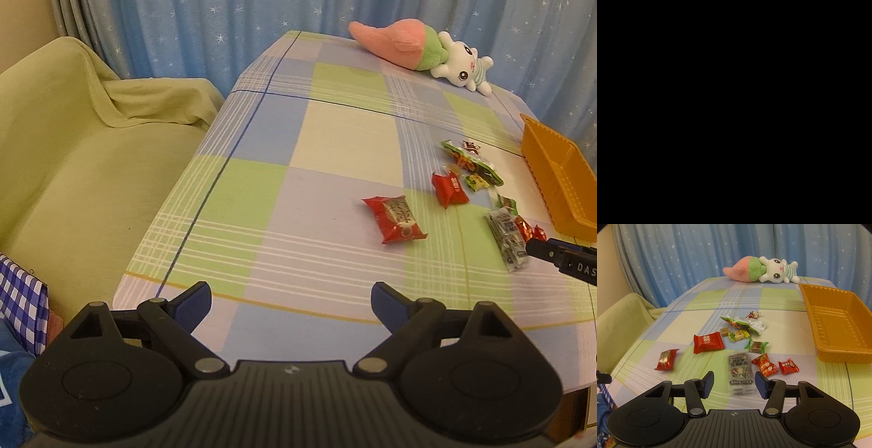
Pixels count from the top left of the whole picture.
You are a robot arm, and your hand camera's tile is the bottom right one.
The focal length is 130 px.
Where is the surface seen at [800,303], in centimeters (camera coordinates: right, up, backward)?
(21.9, 13.2, -37.2)

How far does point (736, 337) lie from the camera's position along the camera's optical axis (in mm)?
288

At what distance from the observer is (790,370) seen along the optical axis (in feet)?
0.668

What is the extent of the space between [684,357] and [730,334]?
0.399 feet

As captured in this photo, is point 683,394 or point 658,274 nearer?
point 683,394

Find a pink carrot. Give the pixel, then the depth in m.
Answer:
[760, 269], 0.498 m

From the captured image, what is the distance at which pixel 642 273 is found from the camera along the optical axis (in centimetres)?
90.5

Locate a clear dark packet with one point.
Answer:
(740, 369)

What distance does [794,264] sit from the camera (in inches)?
18.46

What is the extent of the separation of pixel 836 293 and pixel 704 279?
861 millimetres

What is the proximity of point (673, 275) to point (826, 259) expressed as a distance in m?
1.128

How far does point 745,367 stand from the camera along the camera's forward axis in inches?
8.41

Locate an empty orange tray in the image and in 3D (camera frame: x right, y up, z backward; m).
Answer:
[837,320], at (0.299, 0.065, -0.277)

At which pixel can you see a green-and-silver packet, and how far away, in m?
(744,324), 0.295 m

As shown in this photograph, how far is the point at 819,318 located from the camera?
0.978 feet

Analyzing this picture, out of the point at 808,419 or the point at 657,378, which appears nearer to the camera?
the point at 808,419

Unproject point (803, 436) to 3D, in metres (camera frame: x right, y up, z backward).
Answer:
(0.028, -0.038, -0.036)

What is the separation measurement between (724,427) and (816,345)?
175mm

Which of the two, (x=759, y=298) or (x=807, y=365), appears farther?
(x=759, y=298)

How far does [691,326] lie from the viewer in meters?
0.377

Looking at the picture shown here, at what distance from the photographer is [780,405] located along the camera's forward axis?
0.202 feet

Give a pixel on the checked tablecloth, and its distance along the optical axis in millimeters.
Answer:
(778, 300), 404 millimeters
